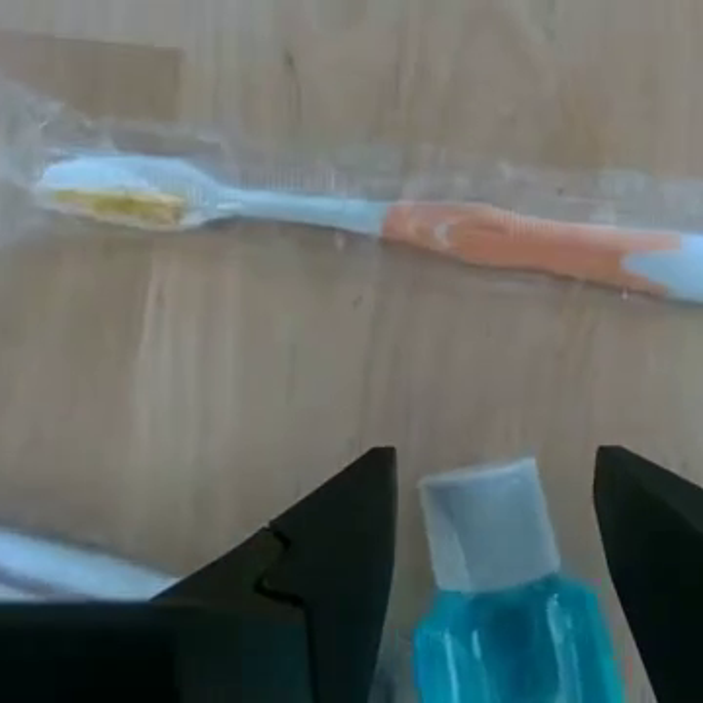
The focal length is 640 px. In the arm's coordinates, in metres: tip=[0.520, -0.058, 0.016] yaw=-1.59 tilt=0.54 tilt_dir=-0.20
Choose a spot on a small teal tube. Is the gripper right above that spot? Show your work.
Small teal tube: at (498, 625)
Going straight down, the gripper lands at: (491, 468)
Gap right in the image ~ 0.000 m
Gap up in the image ~ -0.025 m
Image right, in the arm's axes = (cos(yaw), sin(yaw)) = (cos(-1.59), sin(-1.59)) = (-0.019, -1.000)
Image up, in the arm's axes = (-sin(yaw), cos(yaw)) = (1.000, -0.019)
Move = gap right * image right + gap up * image up = 0.000 * (-0.019, -1.000) + (-0.025) * (1.000, -0.019) = (-0.025, 0.000) m
New position = tip + move = (0.520, -0.058) + (-0.025, 0.000) = (0.495, -0.058) m
Length of the move = sqrt((-0.025)**2 + 0.000**2) = 0.025 m
Lined up (within 0.02 m)? 0.025 >= 0.02, so no
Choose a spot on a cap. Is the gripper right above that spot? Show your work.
Cap: at (483, 526)
Going straight down, the gripper lands at: (491, 468)
Gap right in the image ~ -0.002 m
Gap up in the image ~ -0.010 m
Image right, in the arm's axes = (cos(yaw), sin(yaw)) = (cos(-1.59), sin(-1.59)) = (-0.019, -1.000)
Image up, in the arm's axes = (-sin(yaw), cos(yaw)) = (1.000, -0.019)
Move = gap right * image right + gap up * image up = -0.002 * (-0.019, -1.000) + (-0.010) * (1.000, -0.019) = (-0.010, 0.002) m
New position = tip + move = (0.520, -0.058) + (-0.010, 0.002) = (0.510, -0.056) m
Length of the move = sqrt((-0.010)**2 + 0.002**2) = 0.010 m
Lined up (within 0.02 m)? 0.010 < 0.02, so yes
